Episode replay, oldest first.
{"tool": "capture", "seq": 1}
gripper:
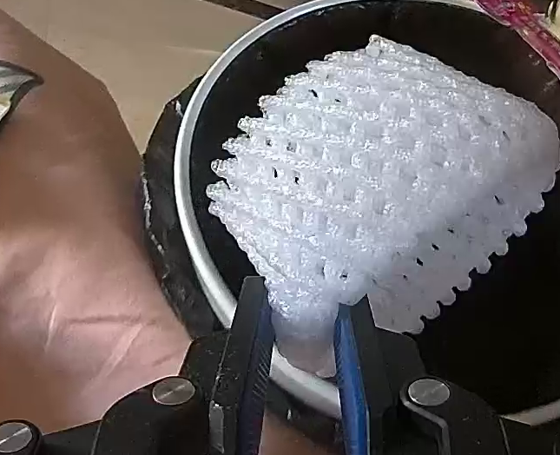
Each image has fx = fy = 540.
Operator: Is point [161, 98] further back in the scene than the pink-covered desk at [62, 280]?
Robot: yep
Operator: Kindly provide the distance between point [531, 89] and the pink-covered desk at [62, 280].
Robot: Roughly 23.2 cm in a straight line.
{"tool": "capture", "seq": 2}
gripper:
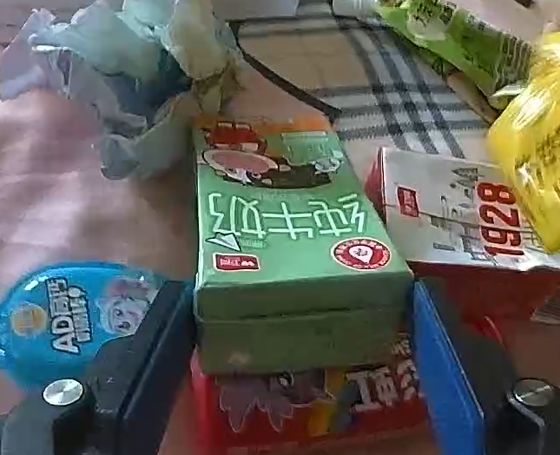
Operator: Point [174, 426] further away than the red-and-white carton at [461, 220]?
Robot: nope
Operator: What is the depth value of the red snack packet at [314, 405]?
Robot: Close to 13.0 cm.
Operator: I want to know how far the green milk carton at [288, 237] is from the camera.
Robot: Approximately 12.5 cm.
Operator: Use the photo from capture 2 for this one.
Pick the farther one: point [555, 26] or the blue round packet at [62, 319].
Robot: I think point [555, 26].
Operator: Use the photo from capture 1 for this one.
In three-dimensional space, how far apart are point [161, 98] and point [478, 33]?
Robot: 73.7 cm or so.
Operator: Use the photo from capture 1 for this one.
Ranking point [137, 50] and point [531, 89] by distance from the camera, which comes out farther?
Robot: That would be point [137, 50].
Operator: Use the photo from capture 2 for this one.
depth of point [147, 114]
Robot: Maybe 16.5 cm.
